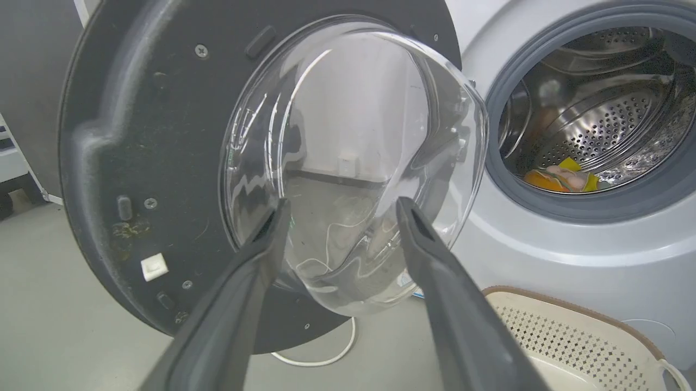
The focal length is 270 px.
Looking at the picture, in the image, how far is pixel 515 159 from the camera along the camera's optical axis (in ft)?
2.632

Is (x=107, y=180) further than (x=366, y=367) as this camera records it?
No

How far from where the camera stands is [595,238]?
0.458 metres

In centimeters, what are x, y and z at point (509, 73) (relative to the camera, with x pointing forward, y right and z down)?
(40.9, 25.7, -18.2)

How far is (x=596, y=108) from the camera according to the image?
0.664 metres

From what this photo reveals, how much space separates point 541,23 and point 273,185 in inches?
17.49

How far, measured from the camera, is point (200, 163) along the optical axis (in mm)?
198

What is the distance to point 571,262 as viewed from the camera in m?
0.481

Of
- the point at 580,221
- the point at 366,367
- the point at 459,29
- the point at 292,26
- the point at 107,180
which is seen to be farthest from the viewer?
the point at 366,367

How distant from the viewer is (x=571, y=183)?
2.018ft

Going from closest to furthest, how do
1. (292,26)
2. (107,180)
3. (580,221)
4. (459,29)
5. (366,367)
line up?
(107,180) → (292,26) → (459,29) → (580,221) → (366,367)

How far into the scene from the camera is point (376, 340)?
2.054ft

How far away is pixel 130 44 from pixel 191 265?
163mm

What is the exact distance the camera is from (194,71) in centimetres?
17.9

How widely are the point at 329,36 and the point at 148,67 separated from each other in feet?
0.420

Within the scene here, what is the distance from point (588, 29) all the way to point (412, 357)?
671 mm

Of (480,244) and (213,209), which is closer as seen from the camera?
(213,209)

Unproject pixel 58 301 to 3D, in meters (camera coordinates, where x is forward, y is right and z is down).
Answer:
(0.767, -0.887, 0.349)

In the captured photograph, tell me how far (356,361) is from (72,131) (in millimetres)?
635

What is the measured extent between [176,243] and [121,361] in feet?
2.267

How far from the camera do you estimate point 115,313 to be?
72.8cm

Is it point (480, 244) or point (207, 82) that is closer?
point (207, 82)

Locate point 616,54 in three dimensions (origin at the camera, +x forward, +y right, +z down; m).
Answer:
(0.586, 0.639, -0.320)
